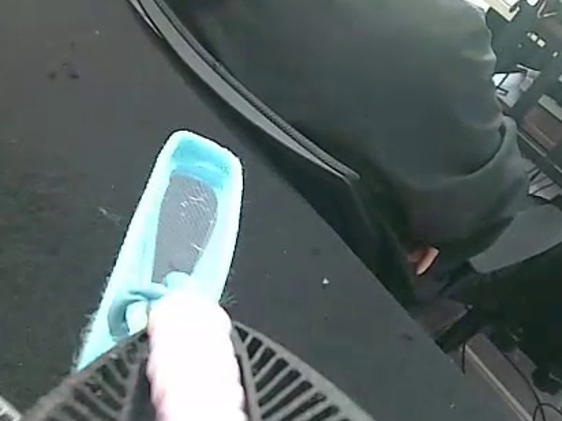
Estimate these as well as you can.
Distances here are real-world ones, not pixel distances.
Operator: What is the Euclidean distance between the spot at pixel <448, 42> and the spot at pixel <328, 239>?
Robot: 21.6 centimetres
Operator: Guess how far the spot at pixel <482, 172> is from the lens.
Robot: 62.4 centimetres
Operator: please estimate depth for the spot at pixel <448, 42>
Robot: 57.8 centimetres
